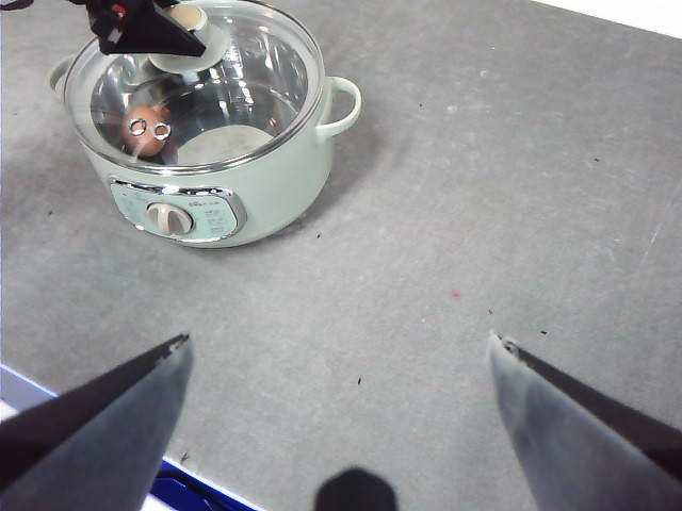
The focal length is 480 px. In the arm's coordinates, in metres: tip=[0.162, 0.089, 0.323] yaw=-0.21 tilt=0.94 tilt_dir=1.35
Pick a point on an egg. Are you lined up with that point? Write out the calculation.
Egg: pixel (145, 118)
Spot straight below the gripper: (337, 491)
Gap right in the image ≈ -0.207 m
Gap up in the image ≈ 0.332 m
Image right, in the arm's axes = (cos(yaw), sin(yaw)) = (cos(-0.21), sin(-0.21)) = (0.978, -0.208)
Image up, in the arm's axes = (-sin(yaw), cos(yaw)) = (0.208, 0.978)
Move = gap right * image right + gap up * image up = -0.207 * (0.978, -0.208) + 0.332 * (0.208, 0.978) = (-0.133, 0.368) m
Goal = tip + move = (0.162, 0.089) + (-0.133, 0.368) = (0.029, 0.457) m
Length of the move = sqrt((-0.133)^2 + 0.368^2) = 0.391 m
Lined up (within 0.02 m)? 0.391 >= 0.02, so no
